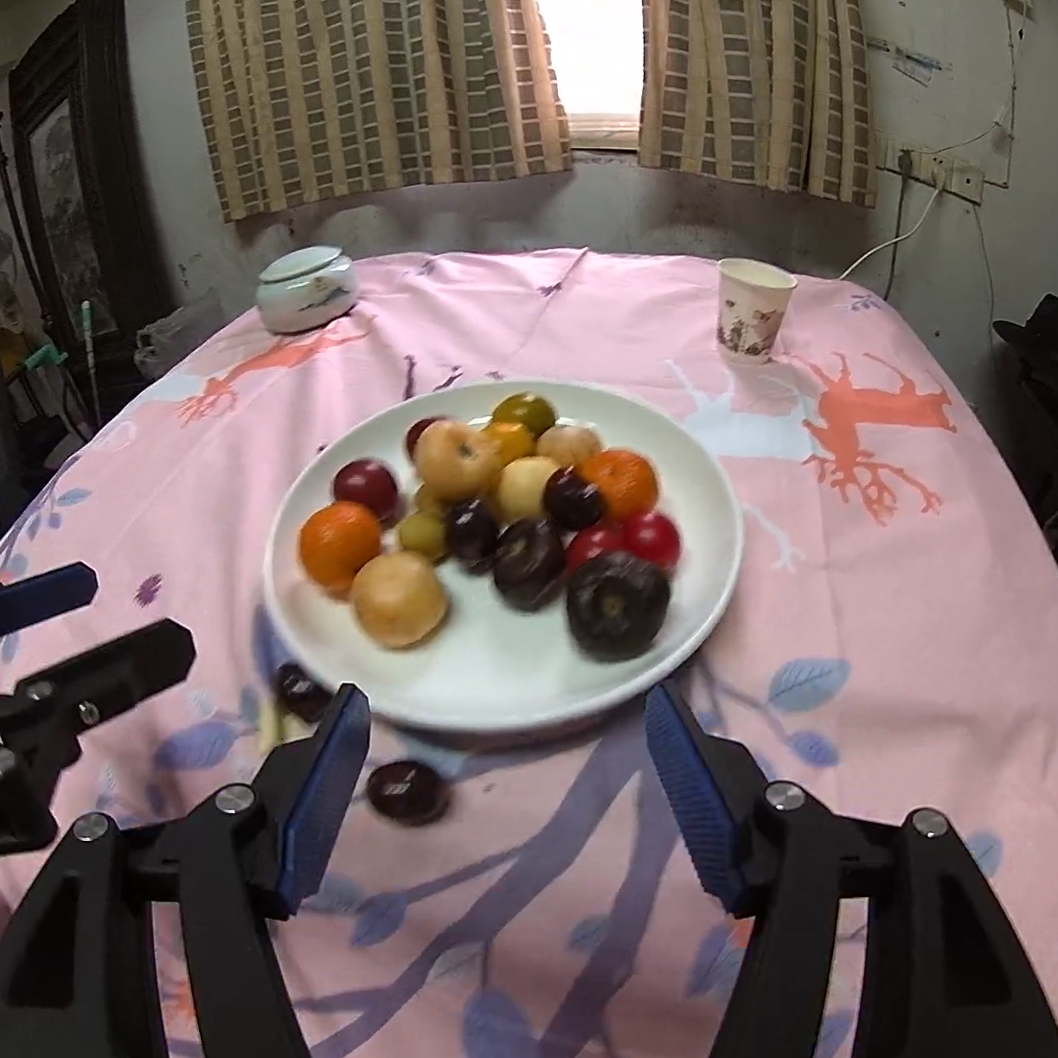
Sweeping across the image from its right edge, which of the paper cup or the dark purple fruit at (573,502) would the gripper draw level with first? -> the paper cup
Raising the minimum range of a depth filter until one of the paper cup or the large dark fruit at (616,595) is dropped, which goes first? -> the large dark fruit
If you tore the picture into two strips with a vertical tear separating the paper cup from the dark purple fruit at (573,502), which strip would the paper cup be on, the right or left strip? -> right
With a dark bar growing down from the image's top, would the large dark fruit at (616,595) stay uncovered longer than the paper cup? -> yes
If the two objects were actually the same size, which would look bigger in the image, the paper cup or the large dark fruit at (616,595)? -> the large dark fruit
